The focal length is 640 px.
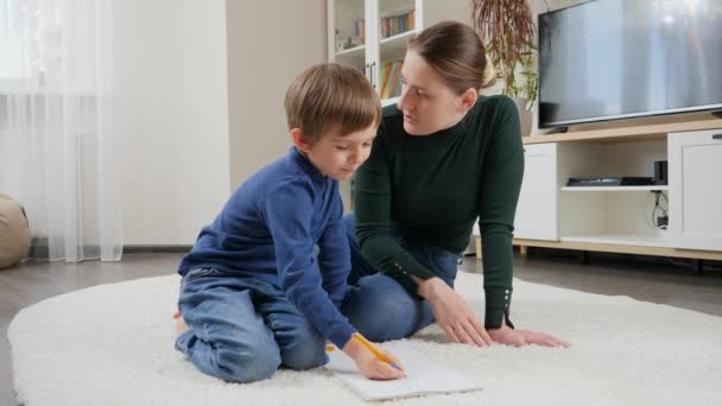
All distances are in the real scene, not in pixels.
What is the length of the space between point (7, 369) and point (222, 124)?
237cm

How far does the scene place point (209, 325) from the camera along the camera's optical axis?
1069mm

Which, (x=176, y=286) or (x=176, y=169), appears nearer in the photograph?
(x=176, y=286)

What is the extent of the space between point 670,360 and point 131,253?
286cm

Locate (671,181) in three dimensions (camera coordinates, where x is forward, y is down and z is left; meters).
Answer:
(2.37, -0.08, -1.15)

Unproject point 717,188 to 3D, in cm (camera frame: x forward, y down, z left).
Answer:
(226, -5, -126)

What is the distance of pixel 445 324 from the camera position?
46.6 inches

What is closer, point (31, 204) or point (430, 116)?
point (430, 116)

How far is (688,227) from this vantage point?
233cm

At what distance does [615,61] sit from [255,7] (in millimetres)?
1890

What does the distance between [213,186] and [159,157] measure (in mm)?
329

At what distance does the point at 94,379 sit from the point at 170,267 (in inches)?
68.0

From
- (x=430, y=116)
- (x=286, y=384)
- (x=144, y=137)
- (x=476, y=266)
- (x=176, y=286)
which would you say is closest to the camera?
(x=286, y=384)

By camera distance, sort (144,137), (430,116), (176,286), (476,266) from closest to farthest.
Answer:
(430,116)
(176,286)
(476,266)
(144,137)

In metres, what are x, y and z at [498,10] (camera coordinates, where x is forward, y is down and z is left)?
(2.91, -0.88, -0.63)

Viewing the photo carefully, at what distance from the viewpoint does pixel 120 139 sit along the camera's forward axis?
3355 millimetres

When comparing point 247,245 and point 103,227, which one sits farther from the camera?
point 103,227

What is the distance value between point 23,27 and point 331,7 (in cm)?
162

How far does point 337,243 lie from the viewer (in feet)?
3.86

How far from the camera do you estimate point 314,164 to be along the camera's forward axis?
1069 mm

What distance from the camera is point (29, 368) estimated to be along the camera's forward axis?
1.12 metres

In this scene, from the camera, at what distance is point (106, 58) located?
10.3 ft

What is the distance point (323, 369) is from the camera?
1.09 metres
